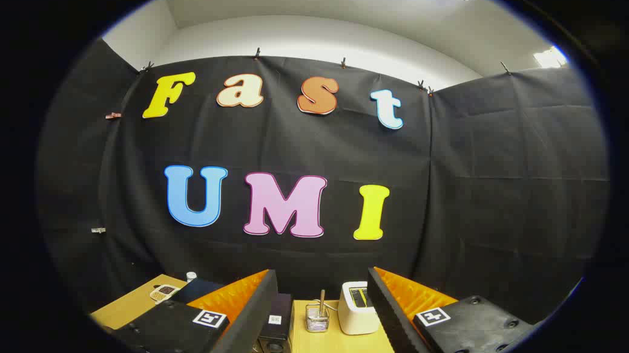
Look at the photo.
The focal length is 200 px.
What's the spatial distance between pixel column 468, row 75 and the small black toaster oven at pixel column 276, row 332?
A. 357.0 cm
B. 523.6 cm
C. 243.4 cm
C.
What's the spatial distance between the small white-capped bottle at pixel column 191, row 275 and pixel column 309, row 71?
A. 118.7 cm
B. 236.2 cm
A.
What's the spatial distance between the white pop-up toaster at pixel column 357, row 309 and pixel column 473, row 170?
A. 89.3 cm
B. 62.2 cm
A.
